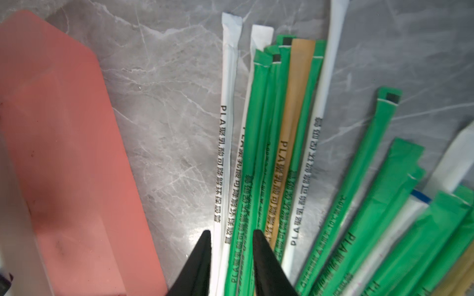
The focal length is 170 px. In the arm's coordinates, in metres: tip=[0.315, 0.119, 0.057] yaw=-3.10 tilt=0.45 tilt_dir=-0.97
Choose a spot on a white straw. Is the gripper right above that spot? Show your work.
White straw: at (231, 21)
Going straight down, the gripper lands at: (245, 209)
Gap right in the picture ≈ -0.013 m
Gap up in the picture ≈ 0.134 m
Picture right, in the arm's axes = (cos(yaw), sin(yaw)) = (cos(-3.10), sin(-3.10)) = (-0.999, -0.042)
Picture up, in the arm's axes = (-sin(yaw), cos(yaw)) = (0.042, -0.999)
Move = gap right × picture right + gap up × picture up = -0.013 × (-0.999, -0.042) + 0.134 × (0.042, -0.999) = (0.019, -0.133) m
New position = tip + move = (0.315, 0.119) + (0.019, -0.133) = (0.334, -0.014) m
Distance to move = √(0.019² + (-0.133)²) = 0.134 m
Lined up (within 0.02 m)? 0.134 ≥ 0.02, so no
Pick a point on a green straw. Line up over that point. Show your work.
Green straw: at (389, 95)
Going straight down, the gripper lands at: (245, 209)
Gap right in the picture ≈ 0.091 m
Gap up in the picture ≈ 0.079 m
Picture right, in the arm's axes = (cos(yaw), sin(yaw)) = (cos(-3.10), sin(-3.10)) = (-0.999, -0.042)
Picture up, in the arm's axes = (-sin(yaw), cos(yaw)) = (0.042, -0.999)
Move = gap right × picture right + gap up × picture up = 0.091 × (-0.999, -0.042) + 0.079 × (0.042, -0.999) = (-0.088, -0.083) m
New position = tip + move = (0.315, 0.119) + (-0.088, -0.083) = (0.227, 0.036) m
Distance to move = √((-0.088)² + (-0.083)²) = 0.121 m
Already lined up (within 0.02 m)? 0.121 ≥ 0.02, so no
